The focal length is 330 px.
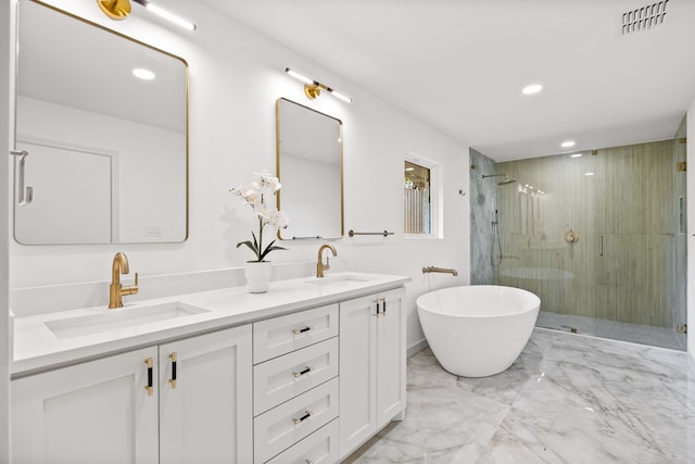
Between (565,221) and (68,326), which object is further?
(565,221)

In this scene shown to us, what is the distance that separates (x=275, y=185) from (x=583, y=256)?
166 inches

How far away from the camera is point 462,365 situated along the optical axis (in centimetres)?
271

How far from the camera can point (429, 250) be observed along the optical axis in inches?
136

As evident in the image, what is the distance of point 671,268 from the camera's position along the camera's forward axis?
11.9 feet

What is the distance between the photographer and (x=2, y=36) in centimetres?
64

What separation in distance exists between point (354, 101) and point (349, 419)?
2.17 m

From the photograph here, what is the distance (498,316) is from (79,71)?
283 centimetres

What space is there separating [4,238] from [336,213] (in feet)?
6.09

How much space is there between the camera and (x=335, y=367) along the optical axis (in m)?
1.58

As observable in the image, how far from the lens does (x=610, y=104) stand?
2.95 m

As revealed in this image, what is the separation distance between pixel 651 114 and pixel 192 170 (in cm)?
398

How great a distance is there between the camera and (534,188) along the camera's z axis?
4.52 meters

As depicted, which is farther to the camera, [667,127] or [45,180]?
[667,127]

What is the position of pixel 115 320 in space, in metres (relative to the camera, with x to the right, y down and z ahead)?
(-0.85, 0.32, 1.23)

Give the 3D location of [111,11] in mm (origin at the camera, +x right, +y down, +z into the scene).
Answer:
(-982, -917, 1392)

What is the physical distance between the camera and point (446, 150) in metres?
3.83

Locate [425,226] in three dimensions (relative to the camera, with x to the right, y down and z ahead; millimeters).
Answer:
(845, -59, 3641)

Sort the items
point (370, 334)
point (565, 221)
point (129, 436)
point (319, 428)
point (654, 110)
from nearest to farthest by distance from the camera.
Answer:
1. point (129, 436)
2. point (319, 428)
3. point (370, 334)
4. point (654, 110)
5. point (565, 221)

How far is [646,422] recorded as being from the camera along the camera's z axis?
6.86 ft

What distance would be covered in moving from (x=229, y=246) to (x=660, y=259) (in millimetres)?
4605

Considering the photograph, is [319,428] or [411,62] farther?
[411,62]

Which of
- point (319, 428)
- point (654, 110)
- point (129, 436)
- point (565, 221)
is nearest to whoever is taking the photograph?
point (129, 436)
